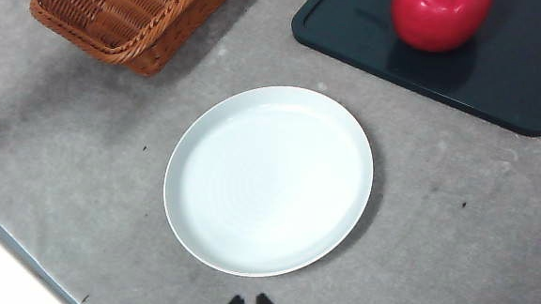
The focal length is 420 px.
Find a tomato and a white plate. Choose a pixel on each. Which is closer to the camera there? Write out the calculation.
Tomato: pixel (438, 16), depth ≈ 34.2 cm
White plate: pixel (269, 184), depth ≈ 37.9 cm
Comparison: 34.2 < 37.9
Closer: tomato
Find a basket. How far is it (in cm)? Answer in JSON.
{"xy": [131, 24], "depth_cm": 51.0}
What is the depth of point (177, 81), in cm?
46.4
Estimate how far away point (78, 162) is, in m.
0.453
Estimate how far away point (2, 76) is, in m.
0.545
